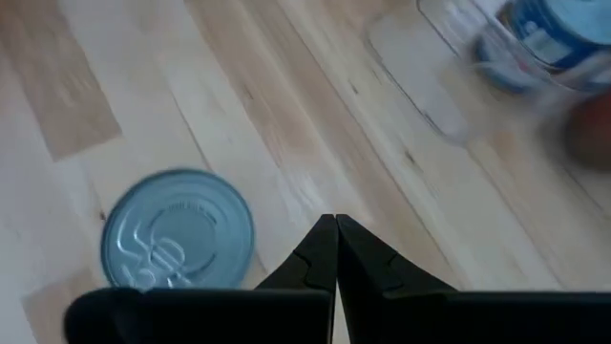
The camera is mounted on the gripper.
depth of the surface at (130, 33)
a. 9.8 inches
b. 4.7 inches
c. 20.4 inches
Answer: a
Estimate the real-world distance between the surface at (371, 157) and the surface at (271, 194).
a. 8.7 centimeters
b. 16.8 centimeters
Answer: a
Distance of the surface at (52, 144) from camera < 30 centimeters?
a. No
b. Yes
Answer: b
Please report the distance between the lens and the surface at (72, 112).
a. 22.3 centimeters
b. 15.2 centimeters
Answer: a
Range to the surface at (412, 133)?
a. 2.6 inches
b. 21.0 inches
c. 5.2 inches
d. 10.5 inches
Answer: d
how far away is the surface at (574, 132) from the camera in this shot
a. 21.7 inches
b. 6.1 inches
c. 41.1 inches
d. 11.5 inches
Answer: d
